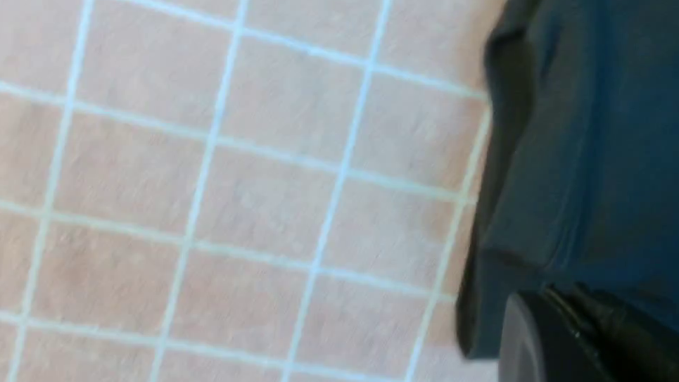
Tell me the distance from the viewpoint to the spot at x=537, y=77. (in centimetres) In this image, the depth of the spot at x=537, y=77 is roughly 21.8 centimetres.
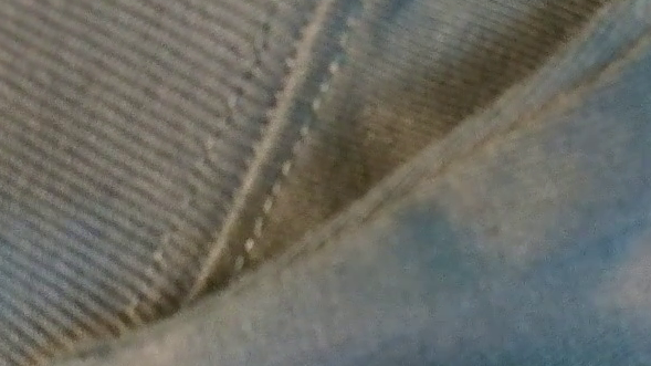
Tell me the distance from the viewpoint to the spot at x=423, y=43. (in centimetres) In this image, the depth of the spot at x=423, y=43 is roughly 9.6 centimetres.
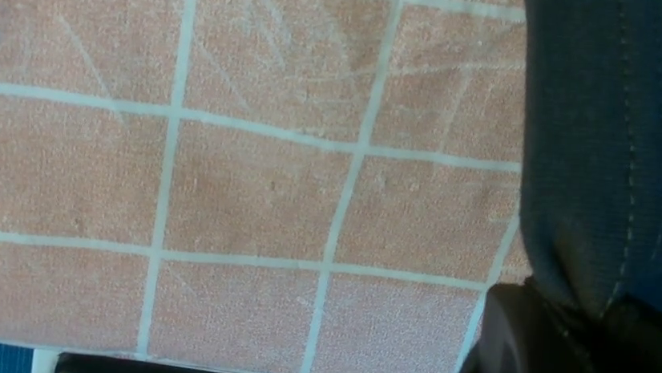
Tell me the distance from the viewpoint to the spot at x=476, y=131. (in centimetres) In this image, the depth of the spot at x=476, y=131 is roughly 19.5 centimetres.
